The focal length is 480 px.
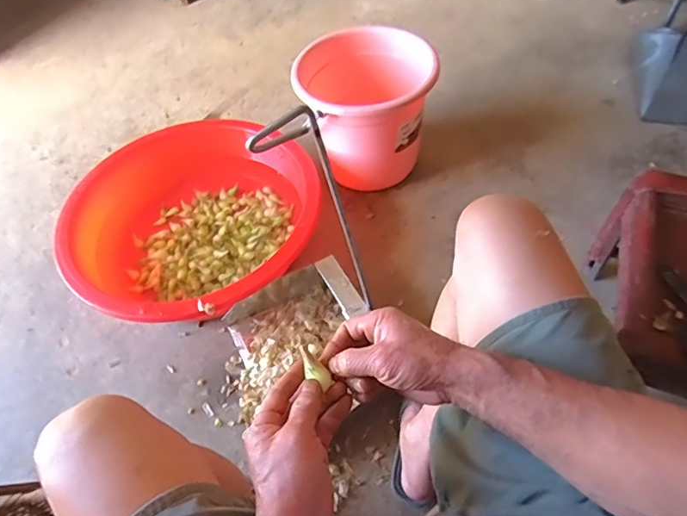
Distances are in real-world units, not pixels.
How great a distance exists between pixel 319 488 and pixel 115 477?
0.17 metres

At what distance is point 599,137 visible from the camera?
1325 millimetres

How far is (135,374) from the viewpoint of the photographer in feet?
3.16

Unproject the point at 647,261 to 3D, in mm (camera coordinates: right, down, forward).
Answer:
(454, 5, 721)

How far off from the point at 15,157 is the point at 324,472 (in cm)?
144.1

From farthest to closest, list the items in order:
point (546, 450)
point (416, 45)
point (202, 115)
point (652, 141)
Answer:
point (202, 115)
point (652, 141)
point (416, 45)
point (546, 450)

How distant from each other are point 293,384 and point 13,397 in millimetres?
807

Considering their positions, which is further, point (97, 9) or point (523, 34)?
point (97, 9)

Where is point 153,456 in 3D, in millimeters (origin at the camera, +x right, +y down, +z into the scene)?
(-166, 174, 424)

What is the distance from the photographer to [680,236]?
77.3cm

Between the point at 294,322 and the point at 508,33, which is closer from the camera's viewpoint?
the point at 294,322

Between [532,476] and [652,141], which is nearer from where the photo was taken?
[532,476]

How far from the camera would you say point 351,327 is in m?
0.46

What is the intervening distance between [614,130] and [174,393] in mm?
1310

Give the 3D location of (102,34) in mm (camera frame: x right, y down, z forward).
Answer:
(-881, -817, 1766)

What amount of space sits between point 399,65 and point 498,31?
0.82m

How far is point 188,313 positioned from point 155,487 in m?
0.51

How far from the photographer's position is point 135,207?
3.702 feet

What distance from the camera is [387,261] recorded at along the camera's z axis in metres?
1.10

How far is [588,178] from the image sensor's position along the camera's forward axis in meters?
1.21

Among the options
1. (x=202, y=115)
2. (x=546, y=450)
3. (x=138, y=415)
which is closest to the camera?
(x=546, y=450)

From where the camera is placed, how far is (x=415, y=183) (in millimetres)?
1253

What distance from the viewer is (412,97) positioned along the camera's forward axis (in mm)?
1032
